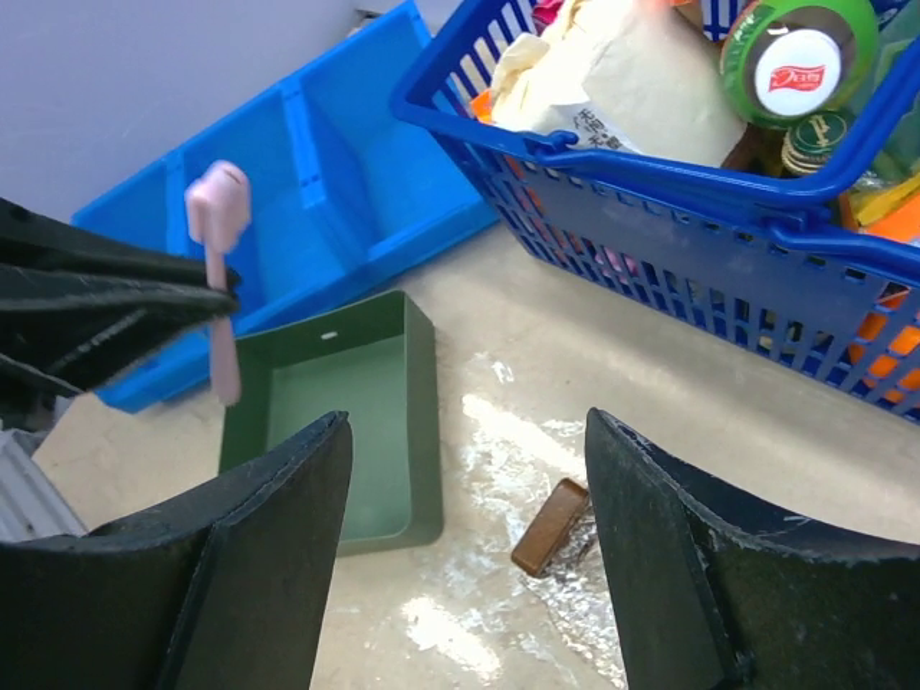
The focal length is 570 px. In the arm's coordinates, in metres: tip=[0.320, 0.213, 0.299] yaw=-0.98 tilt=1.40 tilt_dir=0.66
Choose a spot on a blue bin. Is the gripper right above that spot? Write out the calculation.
Blue bin: at (739, 255)
Spot straight below the gripper: (627, 571)
Offset right in the image ≈ 0.095 m
Offset up in the image ≈ 0.123 m
Image right, in the arm's axes = (cos(yaw), sin(yaw)) = (cos(-0.98), sin(-0.98)) = (0.557, -0.830)
Image up, in the arm's axes = (-sin(yaw), cos(yaw)) = (0.830, 0.557)
Move = offset right × image right + offset up × image up = 0.095 × (0.557, -0.830) + 0.123 × (0.830, 0.557) = (0.155, -0.010) m
New position = tip + move = (0.320, 0.213) + (0.155, -0.010) = (0.475, 0.203) m
Distance to move = √(0.155² + (-0.010)²) = 0.155 m
Lined up (within 0.02 m)? 0.155 ≥ 0.02, so no
